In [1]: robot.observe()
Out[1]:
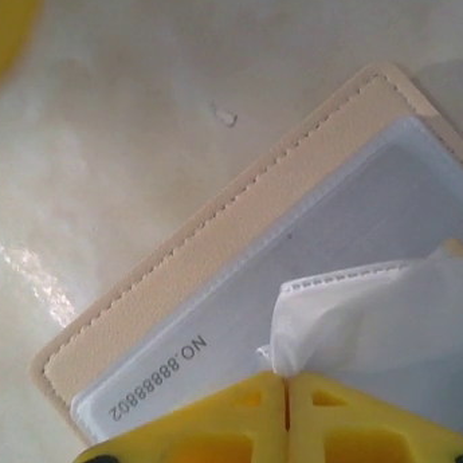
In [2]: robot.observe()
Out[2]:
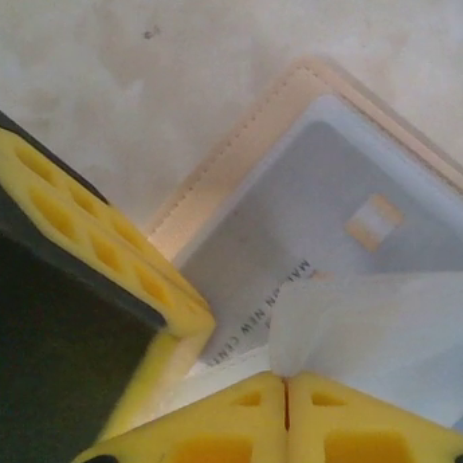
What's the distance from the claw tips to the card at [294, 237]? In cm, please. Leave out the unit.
5

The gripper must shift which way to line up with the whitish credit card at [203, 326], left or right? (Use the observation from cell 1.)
left

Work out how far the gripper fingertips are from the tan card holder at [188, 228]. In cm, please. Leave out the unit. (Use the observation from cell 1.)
5

